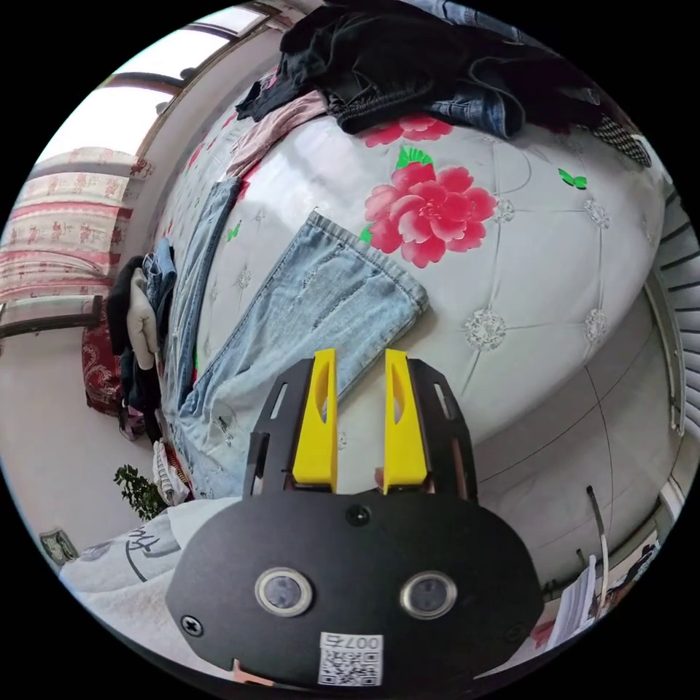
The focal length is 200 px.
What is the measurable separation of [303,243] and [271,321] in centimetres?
11.6

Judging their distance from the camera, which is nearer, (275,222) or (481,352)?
(481,352)

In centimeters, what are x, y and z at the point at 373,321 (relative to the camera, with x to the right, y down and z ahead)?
(2.2, -3.7, 19.7)

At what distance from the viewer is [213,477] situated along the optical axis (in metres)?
0.464

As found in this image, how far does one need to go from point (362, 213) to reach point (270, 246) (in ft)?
0.523

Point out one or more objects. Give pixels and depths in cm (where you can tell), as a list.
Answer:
- jeans (321, 299): 22.9 cm
- pink garment (273, 124)

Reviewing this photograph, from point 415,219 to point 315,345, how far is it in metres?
0.179

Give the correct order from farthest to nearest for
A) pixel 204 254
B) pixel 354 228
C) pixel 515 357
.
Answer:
pixel 204 254
pixel 354 228
pixel 515 357

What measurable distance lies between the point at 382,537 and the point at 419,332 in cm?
17.5

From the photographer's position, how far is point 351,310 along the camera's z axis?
21.2cm

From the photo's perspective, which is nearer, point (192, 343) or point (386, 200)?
point (386, 200)

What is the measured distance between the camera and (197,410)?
0.440 meters

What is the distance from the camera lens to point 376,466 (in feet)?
0.706

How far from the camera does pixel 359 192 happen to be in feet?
0.673

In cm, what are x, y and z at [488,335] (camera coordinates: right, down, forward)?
(12.3, -2.1, 15.8)

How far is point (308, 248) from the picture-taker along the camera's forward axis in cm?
23.0

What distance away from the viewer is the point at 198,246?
417 millimetres

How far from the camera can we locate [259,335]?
287 mm
